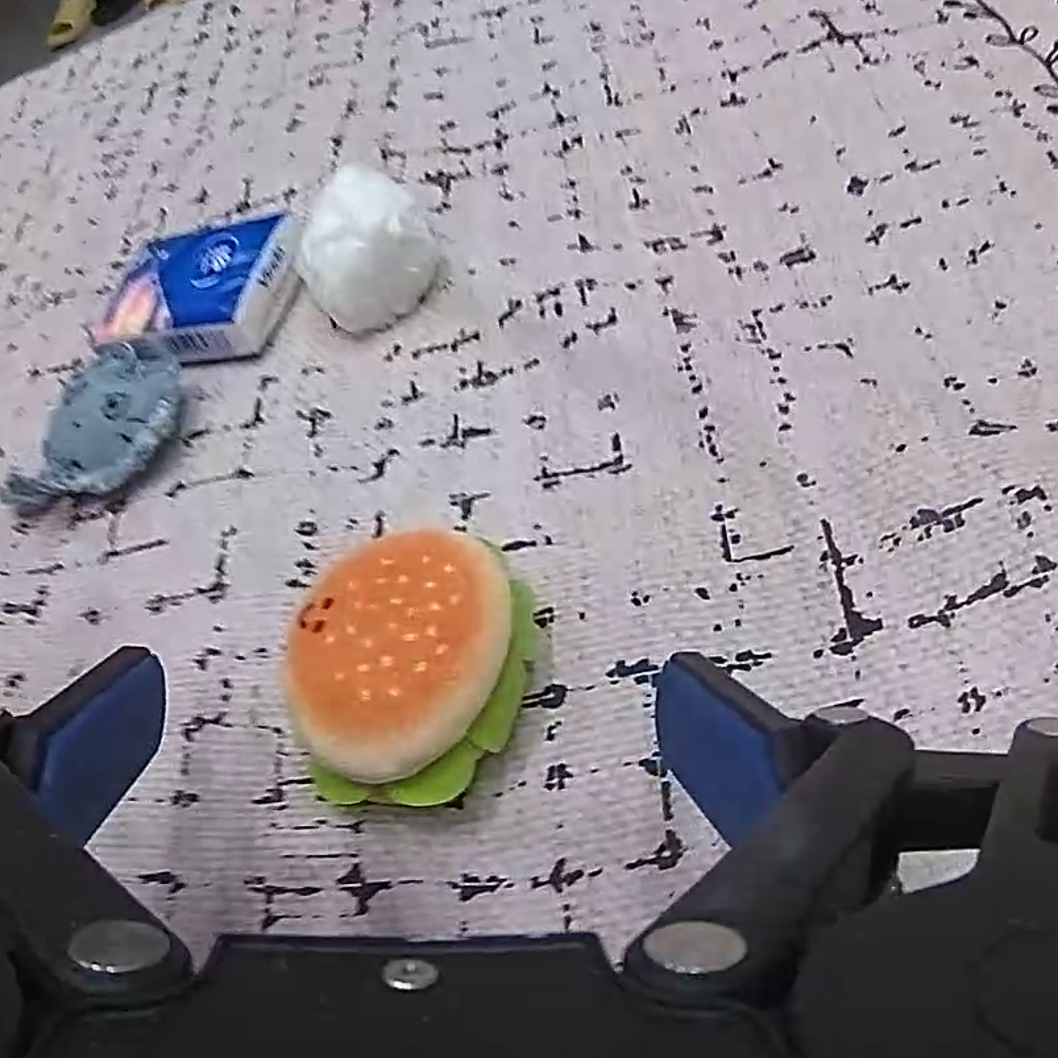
**Tell me the distance from the camera to the burger plush. Reply in plain English.**
The burger plush sits about 196 millimeters away.

**Let me know whether the burger plush exceeds 20 millimeters in width.**
yep

**Compare the depth of the box at pixel <208, 293> and the bed cover; which is closer to the camera? Reply in plain English.**
The bed cover sits closer.

**Can you estimate how far the box at pixel <208, 293> is from the bed cover at pixel <933, 316>? Reply in plain English.**
I'd say 224 millimeters.

